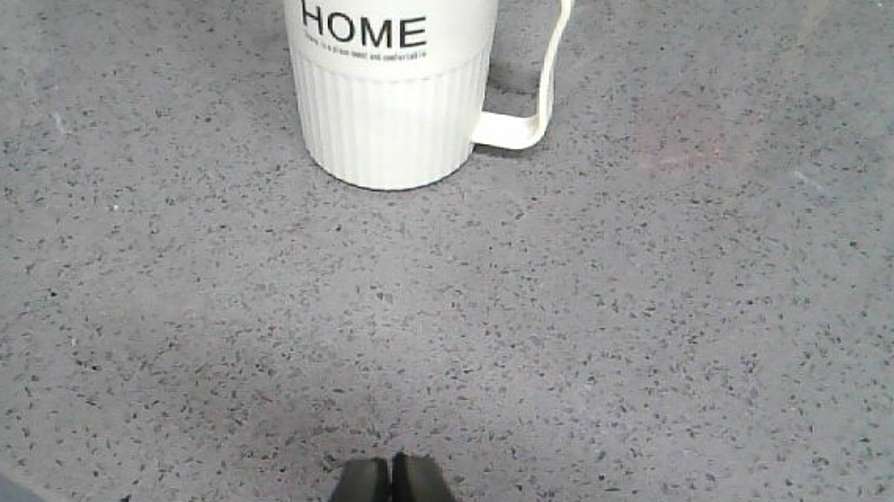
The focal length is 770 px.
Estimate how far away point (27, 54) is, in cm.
37.7
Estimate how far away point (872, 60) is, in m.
0.37
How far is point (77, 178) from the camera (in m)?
0.32
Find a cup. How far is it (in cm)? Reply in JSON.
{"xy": [389, 44], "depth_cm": 26.3}
